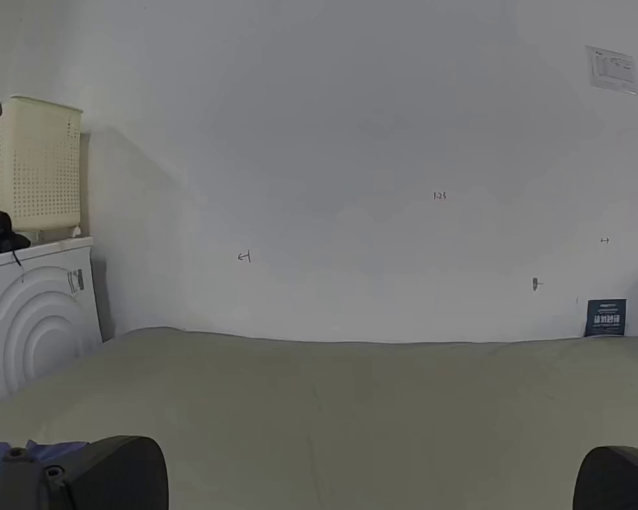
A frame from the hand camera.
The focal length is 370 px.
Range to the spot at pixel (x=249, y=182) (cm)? ~119.9 cm
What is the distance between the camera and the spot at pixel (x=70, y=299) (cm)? ~109.5 cm
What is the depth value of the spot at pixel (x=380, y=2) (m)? ~1.050 m
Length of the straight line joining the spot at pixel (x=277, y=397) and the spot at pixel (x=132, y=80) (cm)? ~127.9 cm
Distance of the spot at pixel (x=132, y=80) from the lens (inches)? ~49.0 in
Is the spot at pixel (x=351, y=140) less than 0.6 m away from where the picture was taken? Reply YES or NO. NO
